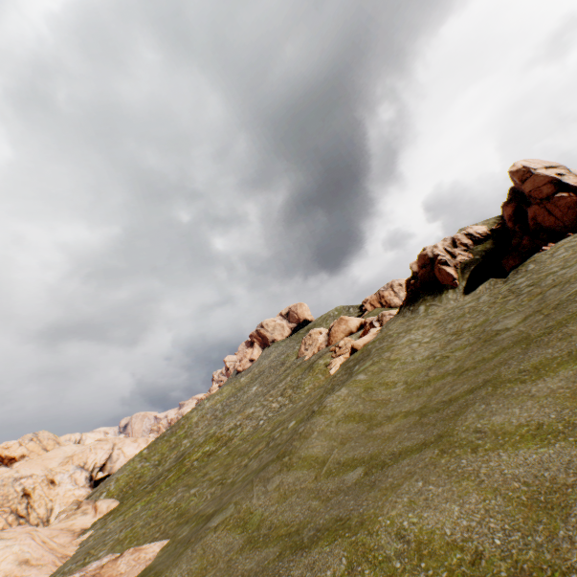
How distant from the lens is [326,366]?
5304 cm

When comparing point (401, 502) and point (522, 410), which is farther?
point (522, 410)

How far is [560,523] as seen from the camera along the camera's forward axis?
3872 mm

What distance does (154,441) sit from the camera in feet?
250

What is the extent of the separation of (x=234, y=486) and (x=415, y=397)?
504 inches

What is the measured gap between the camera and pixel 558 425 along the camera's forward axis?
223 inches

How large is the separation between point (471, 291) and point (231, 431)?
40.0 metres

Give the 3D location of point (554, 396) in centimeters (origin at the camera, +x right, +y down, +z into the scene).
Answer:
(583, 237, 662)

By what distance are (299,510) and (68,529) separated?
5371 cm

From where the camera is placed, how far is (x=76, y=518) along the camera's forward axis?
4930 centimetres

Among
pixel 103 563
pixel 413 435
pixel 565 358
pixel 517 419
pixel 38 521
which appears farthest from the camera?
pixel 38 521

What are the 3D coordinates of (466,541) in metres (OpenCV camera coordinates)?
(2.56, 3.63, 4.41)

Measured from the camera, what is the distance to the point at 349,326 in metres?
67.8

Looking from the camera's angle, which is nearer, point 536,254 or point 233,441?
point 536,254

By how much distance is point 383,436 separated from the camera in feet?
36.9

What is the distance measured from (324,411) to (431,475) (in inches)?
441

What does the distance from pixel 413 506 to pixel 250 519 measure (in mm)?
7685

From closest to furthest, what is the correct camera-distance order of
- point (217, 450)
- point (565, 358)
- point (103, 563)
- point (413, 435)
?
1. point (565, 358)
2. point (413, 435)
3. point (103, 563)
4. point (217, 450)

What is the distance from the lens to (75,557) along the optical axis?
27.6 meters

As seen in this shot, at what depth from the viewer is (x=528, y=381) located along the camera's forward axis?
789 cm

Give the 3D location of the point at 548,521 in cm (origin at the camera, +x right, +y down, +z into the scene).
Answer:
(343, 307, 401)

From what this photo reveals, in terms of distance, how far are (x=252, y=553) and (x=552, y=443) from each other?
25.9 ft

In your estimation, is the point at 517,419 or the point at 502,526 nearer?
the point at 502,526
